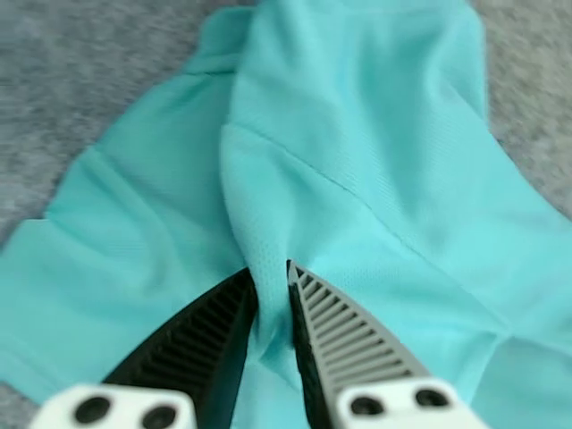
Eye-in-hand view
the spot at pixel (335, 319) depth from viewpoint: 100 mm.
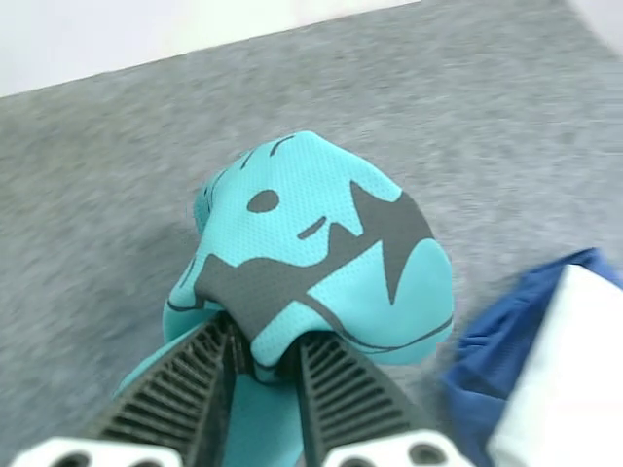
the spot at pixel (55, 169) depth from viewpoint: 354 mm.
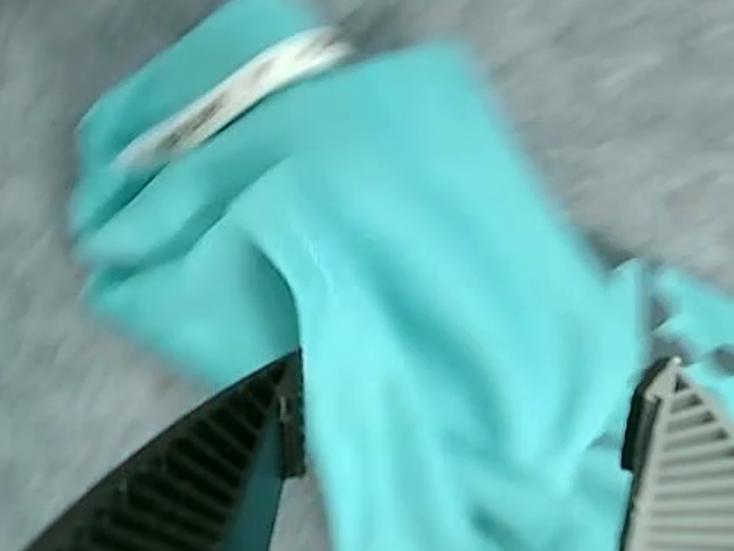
the white neck tape at (239, 92) depth from viewpoint: 212 mm.
